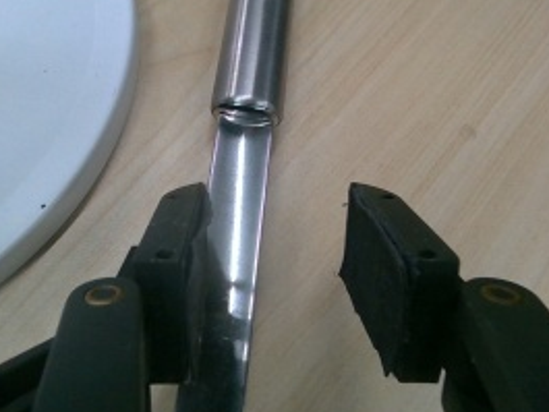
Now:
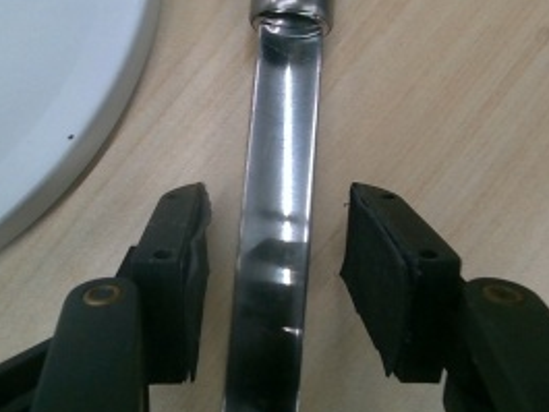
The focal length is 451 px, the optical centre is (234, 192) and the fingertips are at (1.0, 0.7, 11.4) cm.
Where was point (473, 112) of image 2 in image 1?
[406, 196]
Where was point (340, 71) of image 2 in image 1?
[290, 156]
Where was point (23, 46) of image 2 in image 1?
[8, 123]
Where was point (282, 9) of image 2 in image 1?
[239, 103]
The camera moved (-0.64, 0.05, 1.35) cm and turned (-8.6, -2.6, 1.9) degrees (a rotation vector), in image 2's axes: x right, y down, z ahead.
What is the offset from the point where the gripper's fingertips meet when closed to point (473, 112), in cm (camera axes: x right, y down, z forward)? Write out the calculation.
Match in image 1: (406, 196)
Lens distortion: small
Corrected for the turn = (406, 196) rotated by (8.6, 2.6, -1.9) degrees = (431, 121)
Shift in x = 431 - 473 = -42 px
Pixels from centre = 431 - 234 = 197 px
Depth = (focal length · move right - pixels from centre · move ahead) / shift = (451 · (-0.64) - 197 · 1.35) / (-42) = (-288.64 - 265.95) / (-42) = -554.59 / (-42) = 13.2 cm
Right of the camera = (x - centre x) · depth / focal length = (473 - 234) · 13.2 / 451 = 7.0 cm
Down from the camera = (y - centre y) · depth / focal length = (112 - 192) · 13.2 / 451 = -2.3 cm
Offset = (right, down, depth) - fingertips = (7.0, -2.3, 13.2) - (1.0, 0.7, 11.4) = (6.0, -3.0, 1.8) cm
Between the fingers? no
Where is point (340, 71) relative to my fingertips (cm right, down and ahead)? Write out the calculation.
Match in image 1: (290, 156)
Lens distortion: small
Corrected for the turn = (290, 156) rotated by (8.6, 2.6, -1.9) degrees = (310, 84)
Shift in x = 310 - 340 = -30 px
Pixels from centre = 310 - 234 = 76 px
Depth = (focal length · move right - pixels from centre · move ahead) / shift = (451 · (-0.64) - 76 · 1.35) / (-30) = (-288.64 - 102.6) / (-30) = -391.24 / (-30) = 13.0 cm
Right of the camera = (x - centre x) · depth / focal length = (340 - 234) · 13.0 / 451 = 3.1 cm
Down from the camera = (y - centre y) · depth / focal length = (71 - 192) · 13.0 / 451 = -3.5 cm
Offset = (right, down, depth) - fingertips = (3.1, -3.5, 13.0) - (1.0, 0.7, 11.4) = (2.1, -4.2, 1.6) cm
Between the fingers? no
